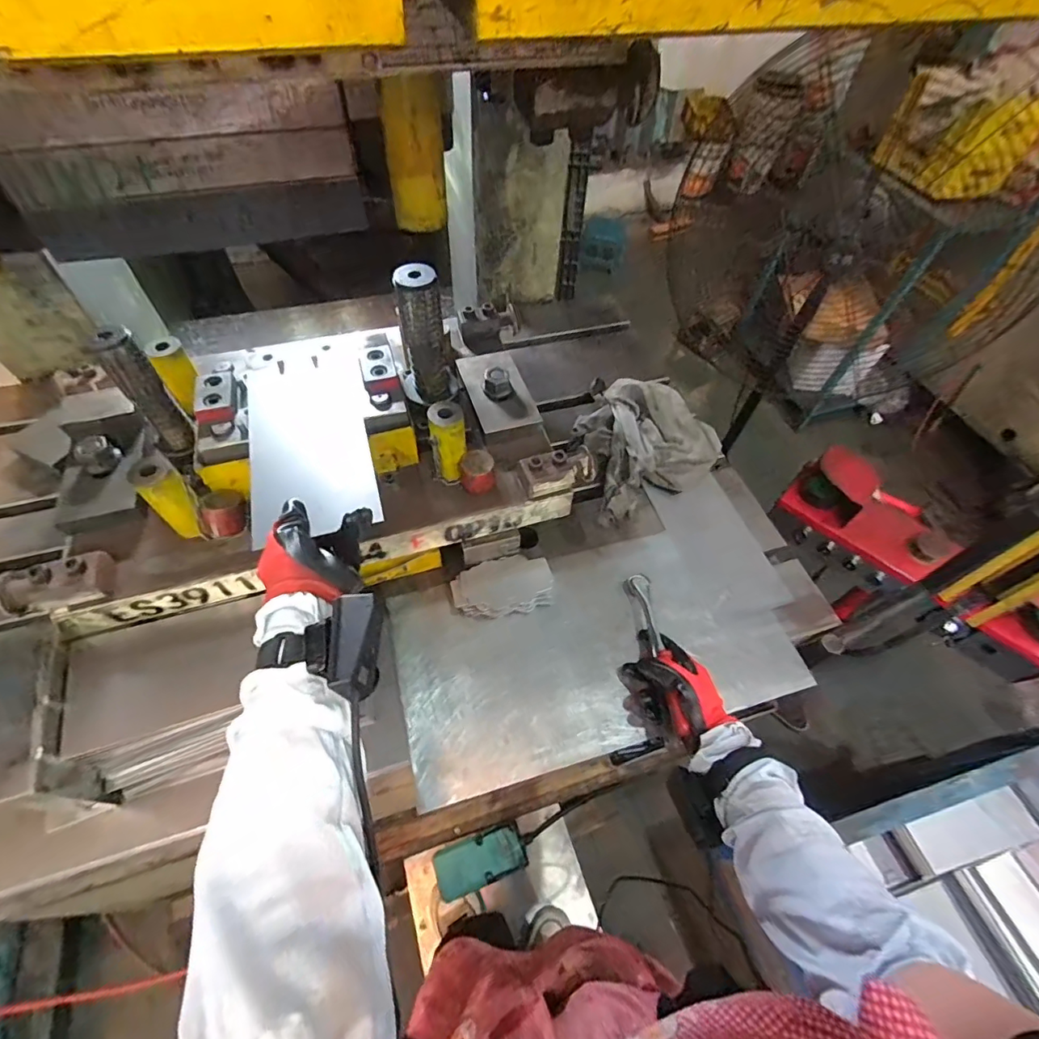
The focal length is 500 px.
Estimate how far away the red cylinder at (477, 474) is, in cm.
59.9
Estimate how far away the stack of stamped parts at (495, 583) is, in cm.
65.6
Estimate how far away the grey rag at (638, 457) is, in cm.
79.2
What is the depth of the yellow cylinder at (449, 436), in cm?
58.7
